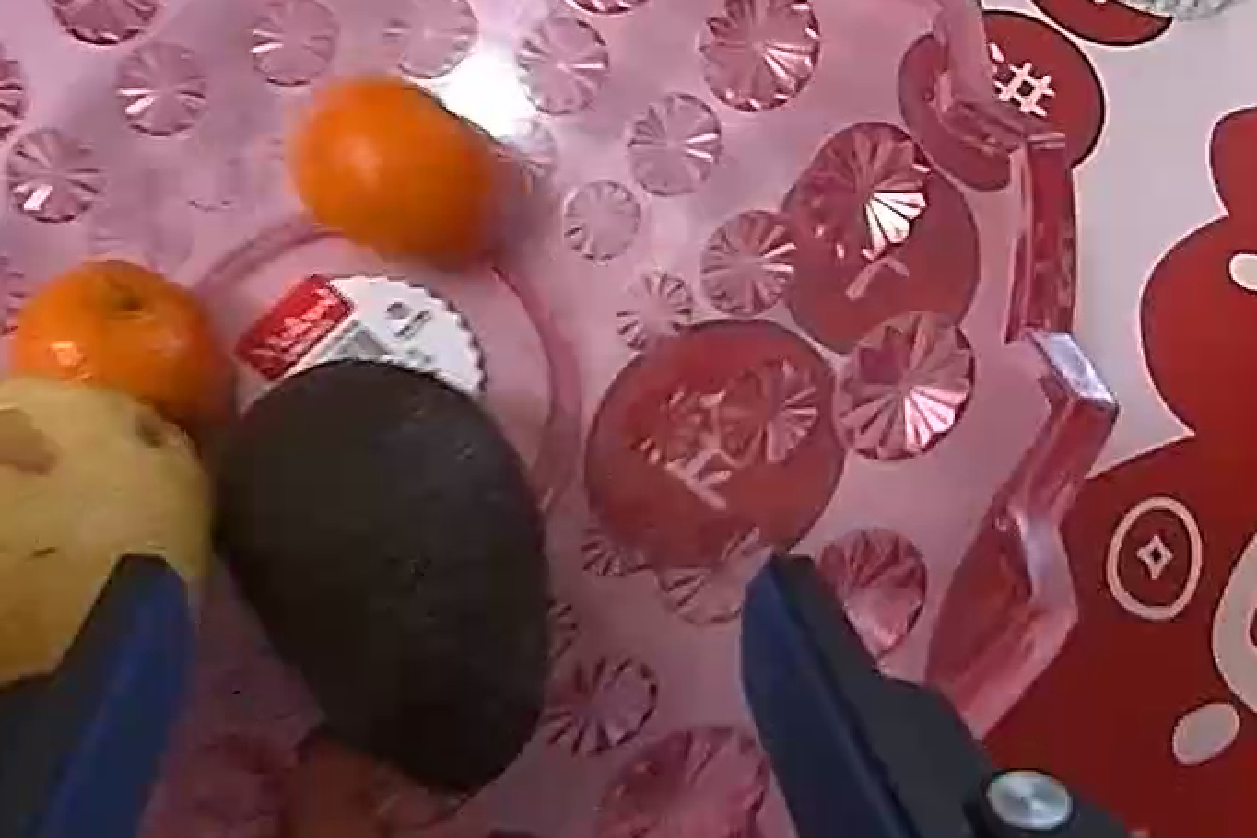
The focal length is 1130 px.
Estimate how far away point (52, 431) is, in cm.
16.8
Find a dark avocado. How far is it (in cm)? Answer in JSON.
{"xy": [373, 507], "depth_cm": 17.7}
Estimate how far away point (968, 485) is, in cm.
17.1
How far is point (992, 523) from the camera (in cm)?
16.2
